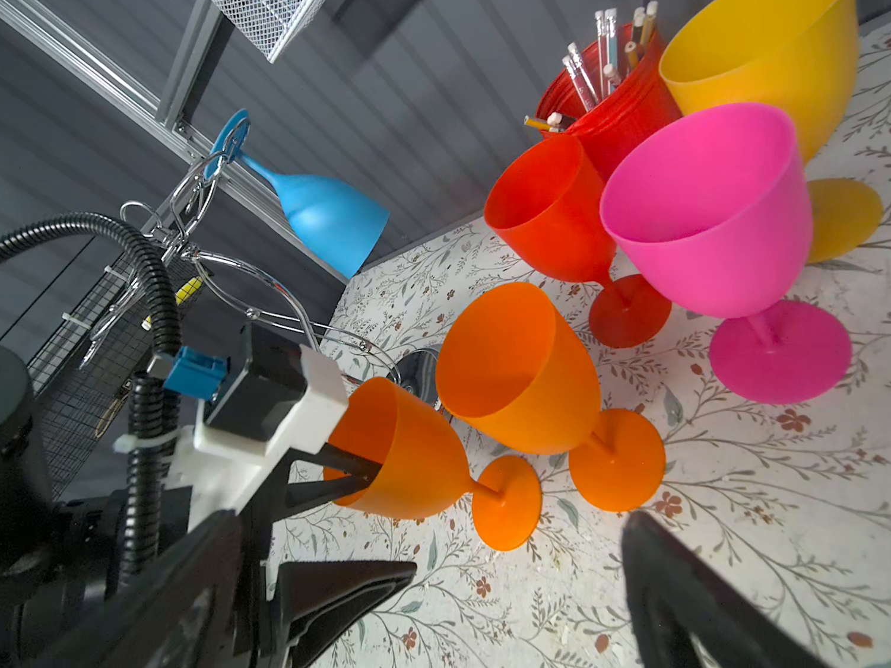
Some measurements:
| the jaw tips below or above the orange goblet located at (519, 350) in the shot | below |
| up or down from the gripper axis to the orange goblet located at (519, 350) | down |
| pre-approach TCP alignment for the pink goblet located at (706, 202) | right by 16.7 centimetres; up by 3.1 centimetres |
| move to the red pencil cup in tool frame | right by 16.4 centimetres; up by 7.5 centimetres; forward by 27.4 centimetres |
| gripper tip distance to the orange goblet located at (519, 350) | 19.5 centimetres |
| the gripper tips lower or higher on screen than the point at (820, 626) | higher |
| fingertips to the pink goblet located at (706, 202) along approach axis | 17.3 centimetres |
